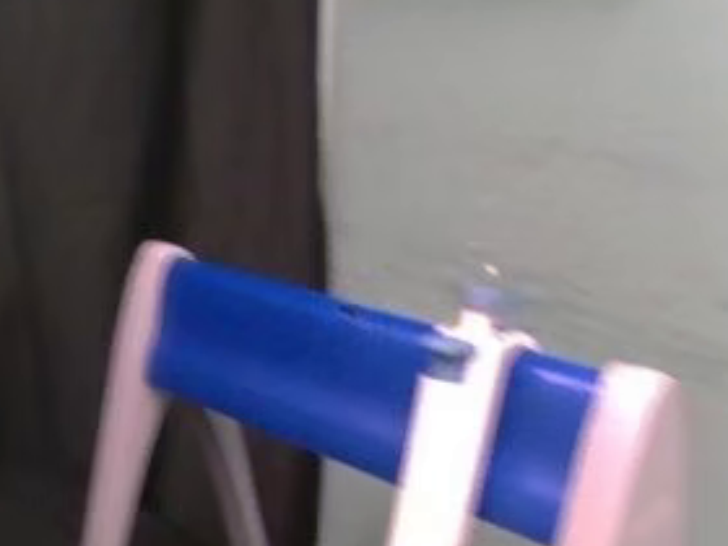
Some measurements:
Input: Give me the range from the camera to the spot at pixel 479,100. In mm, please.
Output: 908mm
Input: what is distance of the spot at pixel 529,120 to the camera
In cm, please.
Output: 87.8cm
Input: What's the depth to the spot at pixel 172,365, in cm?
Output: 54.2cm
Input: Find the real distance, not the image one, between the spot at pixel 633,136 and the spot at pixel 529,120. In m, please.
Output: 0.096m
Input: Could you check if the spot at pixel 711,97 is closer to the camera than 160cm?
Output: Yep
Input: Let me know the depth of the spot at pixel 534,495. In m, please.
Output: 0.398m
